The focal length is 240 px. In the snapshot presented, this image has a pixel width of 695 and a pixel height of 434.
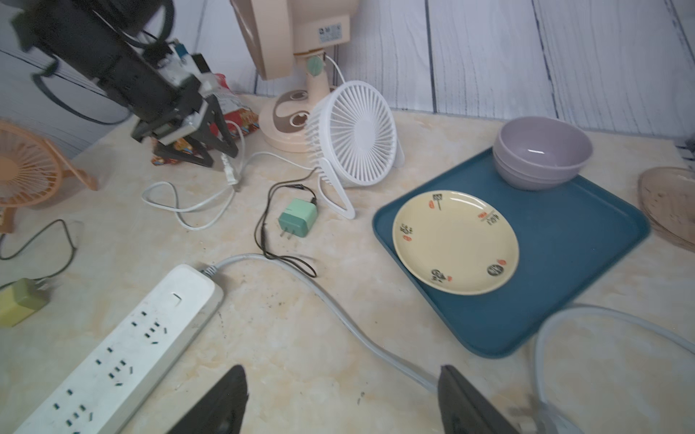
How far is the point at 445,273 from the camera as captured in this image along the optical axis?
0.285 metres

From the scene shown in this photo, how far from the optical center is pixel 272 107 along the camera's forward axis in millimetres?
511

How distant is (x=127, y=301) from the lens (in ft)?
1.026

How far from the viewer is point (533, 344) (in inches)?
9.57

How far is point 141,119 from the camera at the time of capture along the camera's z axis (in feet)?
0.970

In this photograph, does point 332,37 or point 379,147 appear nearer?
point 379,147

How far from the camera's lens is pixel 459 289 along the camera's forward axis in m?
0.266

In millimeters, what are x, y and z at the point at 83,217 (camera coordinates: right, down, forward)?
(-433, -14, 404)

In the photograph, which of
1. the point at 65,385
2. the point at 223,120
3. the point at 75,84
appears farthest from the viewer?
the point at 75,84

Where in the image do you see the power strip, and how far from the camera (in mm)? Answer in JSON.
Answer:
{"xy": [123, 349], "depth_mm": 250}

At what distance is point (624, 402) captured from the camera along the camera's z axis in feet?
0.697

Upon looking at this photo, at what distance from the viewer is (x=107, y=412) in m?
0.219

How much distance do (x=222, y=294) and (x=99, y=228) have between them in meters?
0.274

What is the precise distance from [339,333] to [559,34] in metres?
0.539

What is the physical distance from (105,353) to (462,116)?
62.0 cm

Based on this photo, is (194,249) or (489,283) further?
(194,249)

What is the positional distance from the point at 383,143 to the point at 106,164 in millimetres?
542

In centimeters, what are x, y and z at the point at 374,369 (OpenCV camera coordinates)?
(3.1, 13.5, 24.4)
